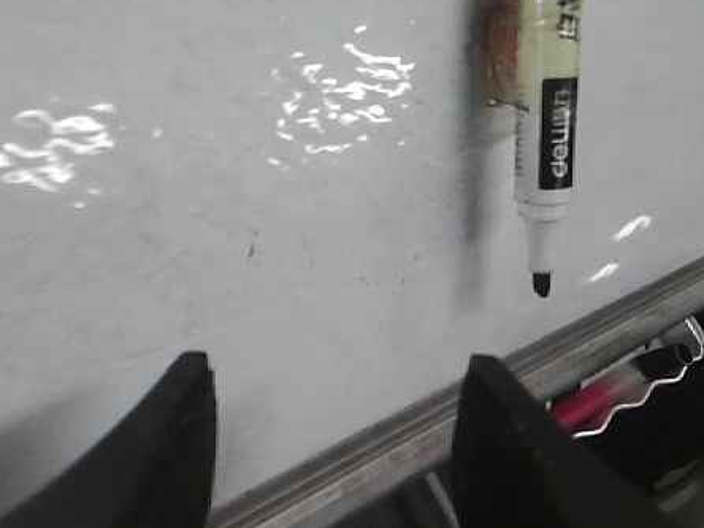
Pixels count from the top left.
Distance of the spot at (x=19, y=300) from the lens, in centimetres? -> Around 16.0 centimetres.
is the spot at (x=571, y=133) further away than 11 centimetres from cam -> Yes.
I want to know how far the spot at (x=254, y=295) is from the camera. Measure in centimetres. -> Around 19.4 centimetres.
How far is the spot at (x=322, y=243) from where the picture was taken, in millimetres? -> Around 202 millimetres.
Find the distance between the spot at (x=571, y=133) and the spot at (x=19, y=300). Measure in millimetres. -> Around 142 millimetres.
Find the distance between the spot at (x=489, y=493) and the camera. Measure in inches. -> Around 3.9 inches.
